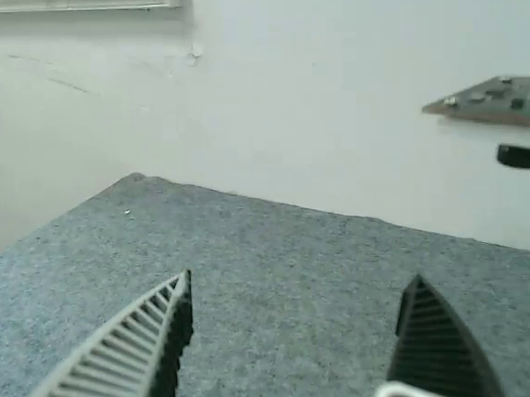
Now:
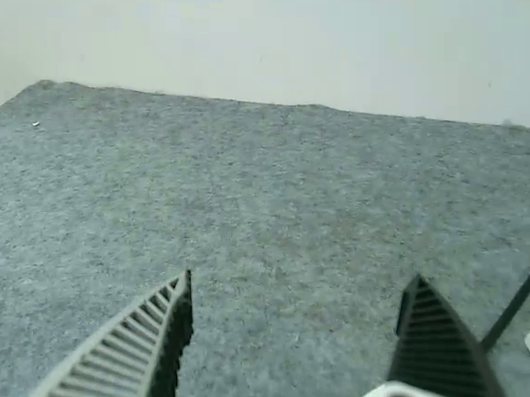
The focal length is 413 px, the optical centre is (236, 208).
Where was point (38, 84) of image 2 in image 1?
[130, 176]
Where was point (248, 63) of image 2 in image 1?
[312, 177]
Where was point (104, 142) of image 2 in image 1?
[183, 234]
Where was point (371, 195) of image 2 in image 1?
hidden
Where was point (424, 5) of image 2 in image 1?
[473, 145]
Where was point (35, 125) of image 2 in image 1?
[126, 213]
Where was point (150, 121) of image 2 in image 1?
[223, 219]
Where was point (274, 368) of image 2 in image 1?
out of view
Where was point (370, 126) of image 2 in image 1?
[422, 243]
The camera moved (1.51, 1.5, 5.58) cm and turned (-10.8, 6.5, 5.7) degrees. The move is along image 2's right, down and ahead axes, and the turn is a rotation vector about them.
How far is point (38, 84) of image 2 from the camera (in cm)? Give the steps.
Match in image 1: (130, 176)
Lens distortion: small
Without the rotation = (130, 176) rotated by (10.8, -6.5, -5.7) degrees = (67, 107)
Shift in x = 67 − 38 = 29 px
Pixels from centre = 67 − 236 = -169 px
Depth = (focal length × move right − pixels from centre × move ahead) ÷ shift = (413 × 1.51 − (-169) × 5.58) ÷ 29 = (623.63 − (-943.02)) ÷ 29 = 1566.65 ÷ 29 = 54.0 cm
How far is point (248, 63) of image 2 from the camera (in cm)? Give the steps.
Match in image 1: (312, 177)
Lens distortion: small
Without the rotation = (312, 177) rotated by (10.8, -6.5, -5.7) degrees = (259, 92)
Shift in y = 92 − 63 = 29 px
Pixels from centre = 92 − 208 = -116 px
Depth = (focal length × move down − pixels from centre × move ahead) ÷ shift = (413 × 1.5 − (-116) × 5.58) ÷ 29 = (619.5 − (-647.28)) ÷ 29 = 1266.78 ÷ 29 = 43.7 cm
